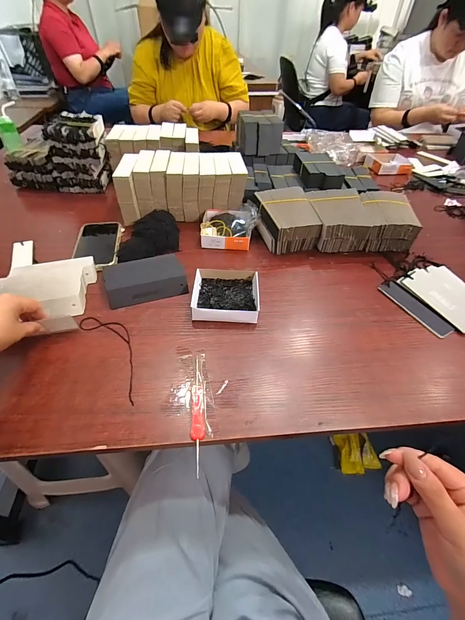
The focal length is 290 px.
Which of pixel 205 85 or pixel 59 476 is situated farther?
pixel 205 85

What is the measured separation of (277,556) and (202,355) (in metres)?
0.32

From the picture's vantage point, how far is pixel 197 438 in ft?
1.06

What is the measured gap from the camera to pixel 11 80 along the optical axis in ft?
6.48

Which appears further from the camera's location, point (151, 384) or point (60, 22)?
point (60, 22)

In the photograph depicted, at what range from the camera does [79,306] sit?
446 millimetres

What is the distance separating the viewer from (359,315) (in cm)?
47.2

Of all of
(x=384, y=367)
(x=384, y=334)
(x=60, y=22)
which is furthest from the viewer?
(x=60, y=22)

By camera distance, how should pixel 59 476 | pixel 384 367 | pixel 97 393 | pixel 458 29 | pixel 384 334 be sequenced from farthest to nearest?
pixel 458 29 > pixel 59 476 > pixel 384 334 > pixel 384 367 > pixel 97 393

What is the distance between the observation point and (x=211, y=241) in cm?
57.5

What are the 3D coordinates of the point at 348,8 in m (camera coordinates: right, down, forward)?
(0.711, -1.839, 1.756)

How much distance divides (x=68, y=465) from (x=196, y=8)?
1.63m

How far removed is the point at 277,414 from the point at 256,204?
16.69 inches

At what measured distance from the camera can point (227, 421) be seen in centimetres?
34.1

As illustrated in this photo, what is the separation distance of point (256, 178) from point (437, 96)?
1361mm

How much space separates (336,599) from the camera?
464 millimetres

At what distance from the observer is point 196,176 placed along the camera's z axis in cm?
59.2

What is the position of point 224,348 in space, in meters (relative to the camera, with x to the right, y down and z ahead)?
(-0.012, 0.056, 0.417)

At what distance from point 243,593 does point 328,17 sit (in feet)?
8.85

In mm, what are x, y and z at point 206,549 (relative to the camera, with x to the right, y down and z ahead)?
(-35, 313, 376)

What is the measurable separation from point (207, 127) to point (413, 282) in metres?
1.26

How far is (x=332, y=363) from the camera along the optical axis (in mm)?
405

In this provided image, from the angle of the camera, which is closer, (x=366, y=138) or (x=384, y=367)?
(x=384, y=367)
